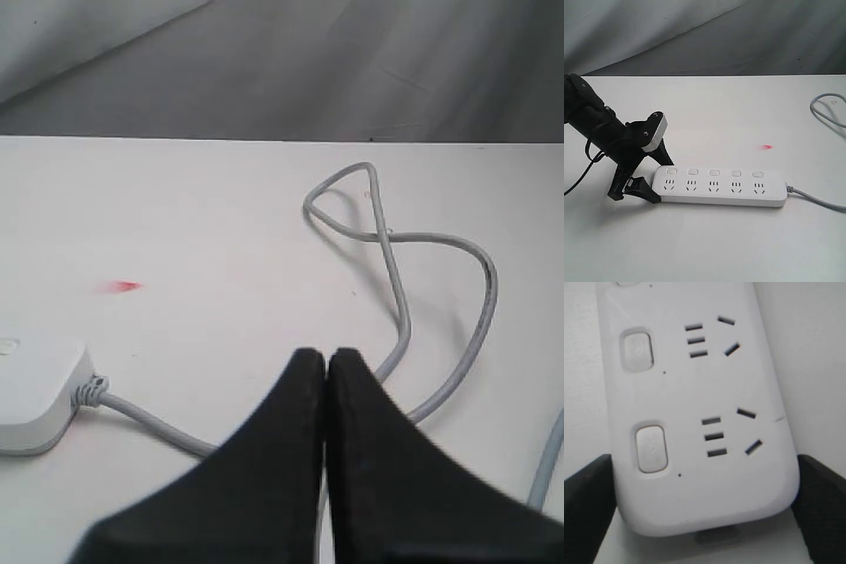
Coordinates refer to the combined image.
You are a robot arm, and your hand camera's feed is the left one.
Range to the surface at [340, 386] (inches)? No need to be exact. Close to 4 in.
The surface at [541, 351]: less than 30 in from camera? Yes.
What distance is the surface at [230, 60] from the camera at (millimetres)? Somewhere near 886 mm.
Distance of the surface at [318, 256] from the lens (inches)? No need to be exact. It's about 19 in away.
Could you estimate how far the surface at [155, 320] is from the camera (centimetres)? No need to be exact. I'd say 42 cm.
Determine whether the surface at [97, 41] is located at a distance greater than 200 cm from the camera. No.
